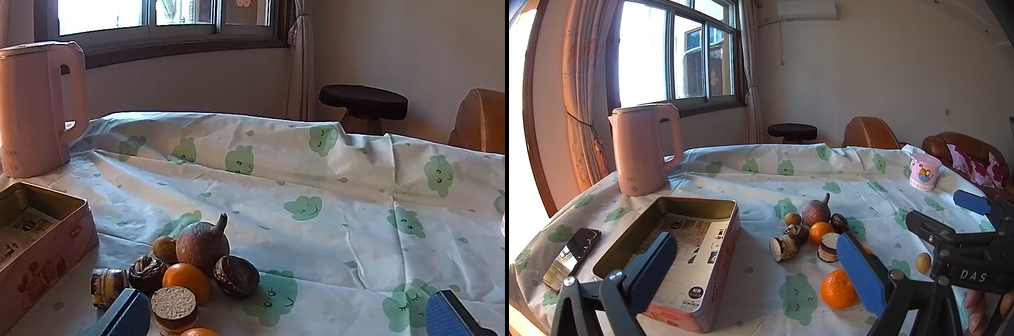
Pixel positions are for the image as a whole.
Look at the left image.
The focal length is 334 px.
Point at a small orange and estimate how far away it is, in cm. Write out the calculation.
Position in the image: (188, 281)
Opposite edges: (165, 270), (212, 291)
Size in pixels = sqrt((212 - 165)**2 + (291 - 270)**2) = 51 px
Actual size ~ 4.0 cm
Depth = focal length * actual size / size in pixels = 334 * 4.0 / 51 = 26.2 cm
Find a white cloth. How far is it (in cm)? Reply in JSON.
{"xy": [338, 202], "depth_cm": 42.1}
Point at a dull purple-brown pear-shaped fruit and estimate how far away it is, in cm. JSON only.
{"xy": [204, 243], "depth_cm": 26.6}
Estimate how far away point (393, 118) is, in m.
2.023
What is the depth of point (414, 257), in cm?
31.3
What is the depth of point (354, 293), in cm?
27.3
